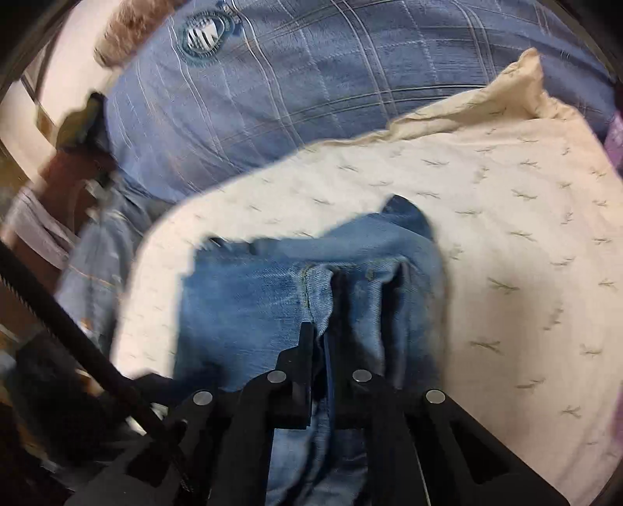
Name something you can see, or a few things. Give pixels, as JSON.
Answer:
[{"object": "pants", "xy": [249, 304]}]

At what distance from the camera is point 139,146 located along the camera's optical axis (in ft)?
1.479

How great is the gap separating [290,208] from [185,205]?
27.3 centimetres

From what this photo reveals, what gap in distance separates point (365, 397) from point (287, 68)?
409 mm

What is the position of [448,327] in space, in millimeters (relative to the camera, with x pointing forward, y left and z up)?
(155, -100, -46)

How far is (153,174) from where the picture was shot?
0.493 m

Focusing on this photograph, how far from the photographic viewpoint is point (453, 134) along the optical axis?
243mm

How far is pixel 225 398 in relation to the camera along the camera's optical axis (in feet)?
0.225

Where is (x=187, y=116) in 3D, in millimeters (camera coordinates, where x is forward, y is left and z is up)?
(368, 263, 307)

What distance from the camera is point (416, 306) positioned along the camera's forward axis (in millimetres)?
131

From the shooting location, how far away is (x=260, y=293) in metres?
0.162

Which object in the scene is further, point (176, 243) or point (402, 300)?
point (176, 243)

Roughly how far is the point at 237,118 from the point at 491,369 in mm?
487

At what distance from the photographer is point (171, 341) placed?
10.91 inches

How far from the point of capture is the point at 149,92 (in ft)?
1.114

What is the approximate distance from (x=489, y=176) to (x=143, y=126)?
704mm

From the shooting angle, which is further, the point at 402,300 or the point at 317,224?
the point at 317,224
